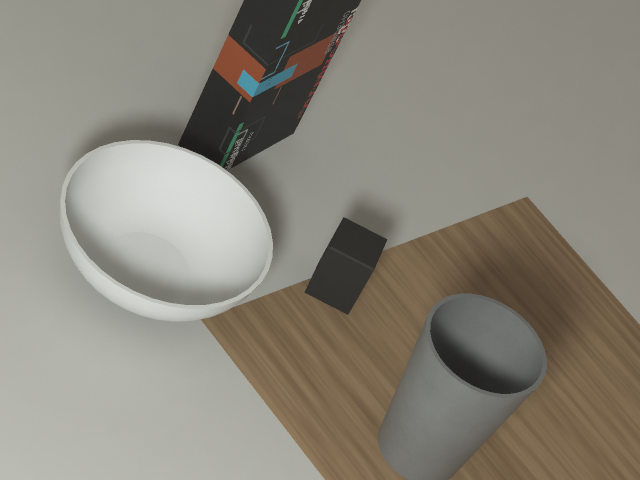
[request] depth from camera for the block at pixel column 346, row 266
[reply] ~1.46 metres
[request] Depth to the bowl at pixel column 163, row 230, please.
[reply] ~1.47 metres
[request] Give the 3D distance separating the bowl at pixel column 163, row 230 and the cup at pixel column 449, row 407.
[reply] ~0.25 metres
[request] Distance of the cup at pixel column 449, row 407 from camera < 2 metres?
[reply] yes
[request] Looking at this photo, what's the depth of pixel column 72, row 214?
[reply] ~1.43 metres
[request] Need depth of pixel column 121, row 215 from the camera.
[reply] ~1.47 metres
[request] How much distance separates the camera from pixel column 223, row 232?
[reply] ~1.47 metres
